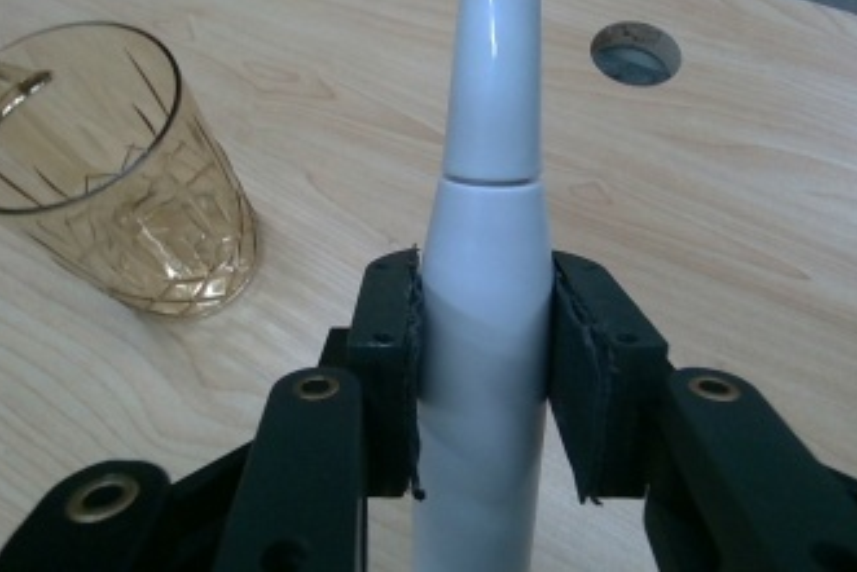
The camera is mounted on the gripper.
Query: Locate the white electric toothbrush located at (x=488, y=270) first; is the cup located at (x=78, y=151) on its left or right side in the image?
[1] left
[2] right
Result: [1] left
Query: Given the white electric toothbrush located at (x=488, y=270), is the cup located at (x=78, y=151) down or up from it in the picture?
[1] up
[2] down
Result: [1] up
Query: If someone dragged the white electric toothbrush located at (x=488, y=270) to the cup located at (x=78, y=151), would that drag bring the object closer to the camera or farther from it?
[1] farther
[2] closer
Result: [1] farther
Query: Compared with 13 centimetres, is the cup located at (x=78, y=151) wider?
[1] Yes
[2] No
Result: [2] No
